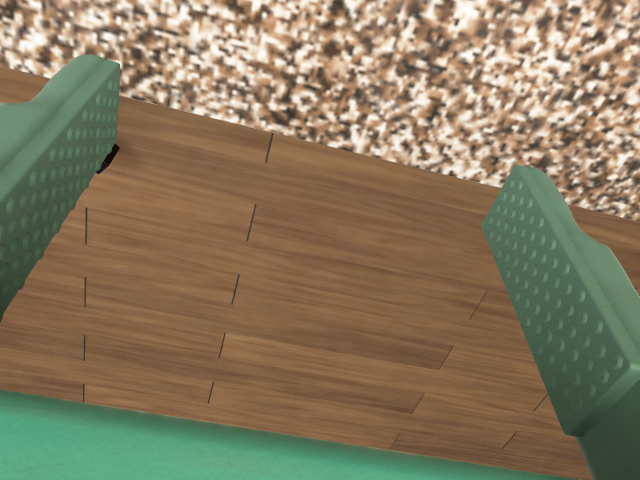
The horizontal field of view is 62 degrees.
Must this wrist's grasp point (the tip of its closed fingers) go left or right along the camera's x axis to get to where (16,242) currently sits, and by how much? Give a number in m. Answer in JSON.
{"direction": "left", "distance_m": 0.050}

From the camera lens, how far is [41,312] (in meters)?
1.697

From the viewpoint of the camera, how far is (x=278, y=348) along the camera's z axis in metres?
1.809

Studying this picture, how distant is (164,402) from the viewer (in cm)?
197.8

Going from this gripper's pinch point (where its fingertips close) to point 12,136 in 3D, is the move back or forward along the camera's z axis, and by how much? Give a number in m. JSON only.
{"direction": "back", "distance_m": 0.051}

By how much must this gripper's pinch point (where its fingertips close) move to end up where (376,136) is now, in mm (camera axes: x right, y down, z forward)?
(38, -46, 217)

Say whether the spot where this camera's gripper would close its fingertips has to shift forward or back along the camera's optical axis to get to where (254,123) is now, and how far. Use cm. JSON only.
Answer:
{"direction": "forward", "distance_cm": 21.1}

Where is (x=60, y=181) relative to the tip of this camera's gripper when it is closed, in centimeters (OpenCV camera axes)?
(-5.1, 1.2, -3.9)

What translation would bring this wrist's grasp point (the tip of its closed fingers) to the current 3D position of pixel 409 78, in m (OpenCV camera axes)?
(0.057, -0.078, 0.193)

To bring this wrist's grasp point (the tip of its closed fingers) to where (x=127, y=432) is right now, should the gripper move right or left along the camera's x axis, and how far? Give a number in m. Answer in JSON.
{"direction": "left", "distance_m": 0.016}

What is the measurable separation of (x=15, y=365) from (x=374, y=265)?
129.0 cm

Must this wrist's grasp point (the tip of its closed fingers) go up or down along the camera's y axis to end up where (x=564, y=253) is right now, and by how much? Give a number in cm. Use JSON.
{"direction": "down", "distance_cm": 2.6}

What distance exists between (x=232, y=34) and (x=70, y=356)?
1.778 m

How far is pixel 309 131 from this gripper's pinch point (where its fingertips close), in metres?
0.220

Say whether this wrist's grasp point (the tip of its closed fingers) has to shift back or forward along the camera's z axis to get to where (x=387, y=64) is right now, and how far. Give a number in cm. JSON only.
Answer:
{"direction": "forward", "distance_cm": 18.8}

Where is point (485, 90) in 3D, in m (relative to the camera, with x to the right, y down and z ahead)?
(0.106, -0.096, 0.343)

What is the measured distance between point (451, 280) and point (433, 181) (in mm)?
363

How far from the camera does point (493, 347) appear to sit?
71.51 inches

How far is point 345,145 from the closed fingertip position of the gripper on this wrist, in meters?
0.225

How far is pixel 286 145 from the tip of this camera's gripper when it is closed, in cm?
123.4
